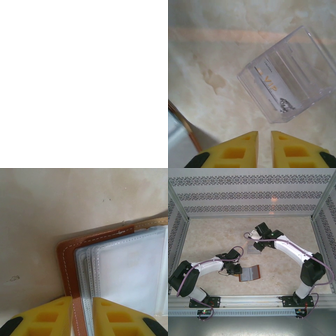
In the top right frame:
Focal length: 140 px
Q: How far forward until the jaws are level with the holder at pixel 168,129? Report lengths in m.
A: 0.096m along the approach axis.
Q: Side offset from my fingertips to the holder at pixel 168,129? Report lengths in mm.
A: Approximately 153mm left.
